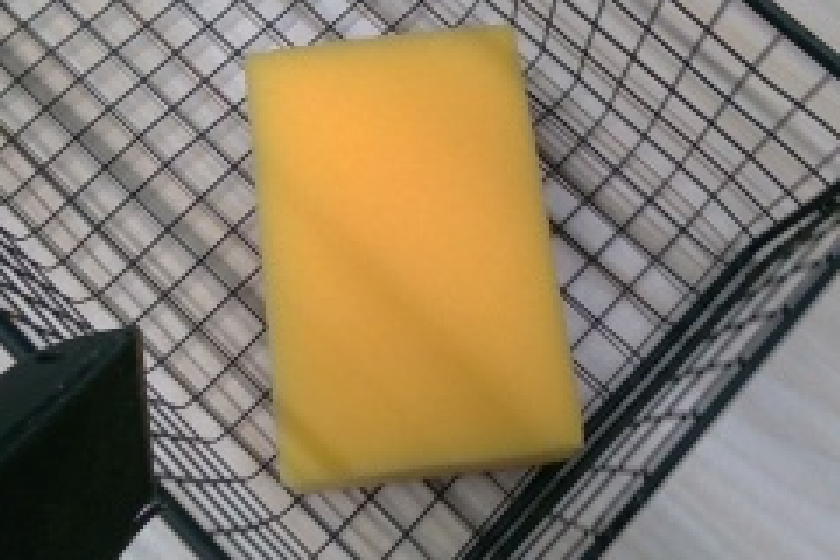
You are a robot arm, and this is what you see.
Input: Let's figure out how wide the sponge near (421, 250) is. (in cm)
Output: Close to 6.8 centimetres.
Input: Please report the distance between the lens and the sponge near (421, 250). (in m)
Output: That's 0.180 metres.
